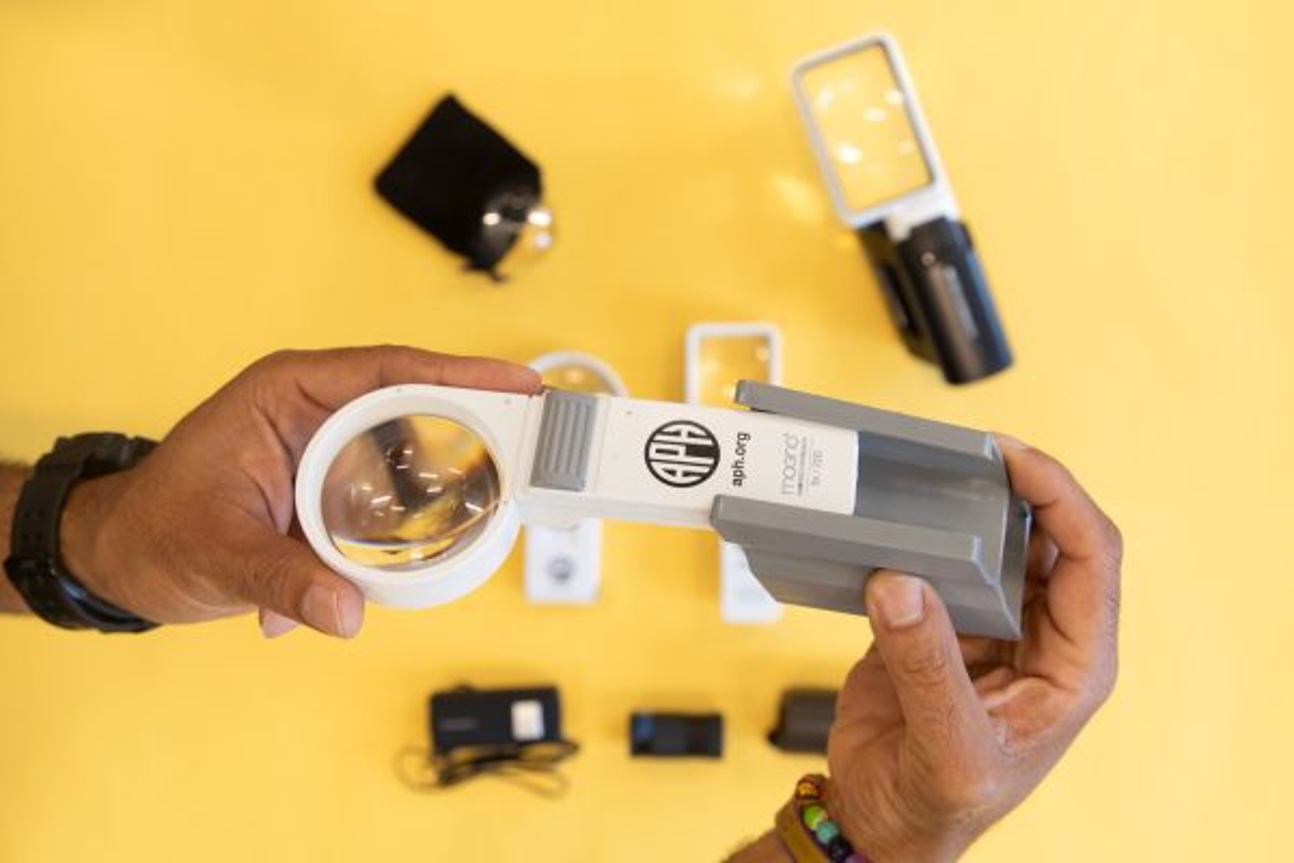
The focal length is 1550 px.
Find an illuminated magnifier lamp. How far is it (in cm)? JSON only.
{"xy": [665, 467], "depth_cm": 43.5}
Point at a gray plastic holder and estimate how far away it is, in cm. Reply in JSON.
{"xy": [891, 516], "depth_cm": 44.7}
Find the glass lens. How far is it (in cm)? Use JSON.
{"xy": [408, 492], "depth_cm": 46.2}
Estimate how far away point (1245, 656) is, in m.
0.592
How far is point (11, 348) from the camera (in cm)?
62.9
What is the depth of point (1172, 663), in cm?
59.2
